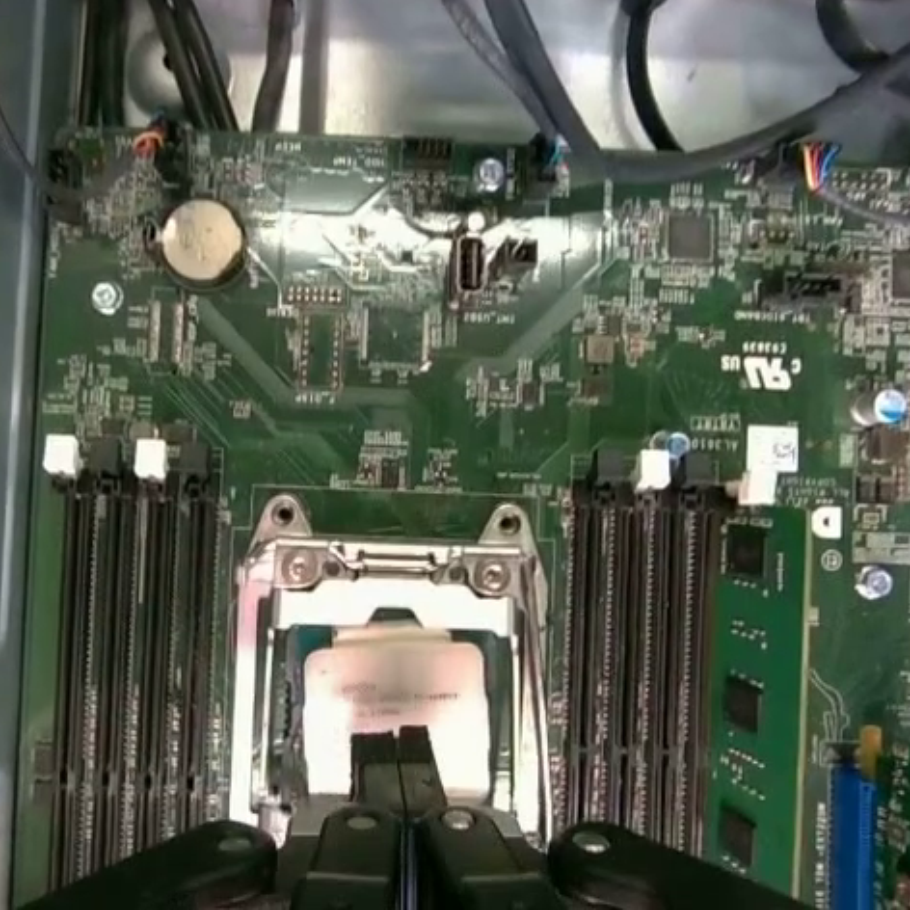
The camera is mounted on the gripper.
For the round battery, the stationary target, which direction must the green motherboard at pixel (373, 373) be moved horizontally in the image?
Left
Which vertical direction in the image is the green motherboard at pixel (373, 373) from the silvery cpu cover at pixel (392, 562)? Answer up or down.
Up
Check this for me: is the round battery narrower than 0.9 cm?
No
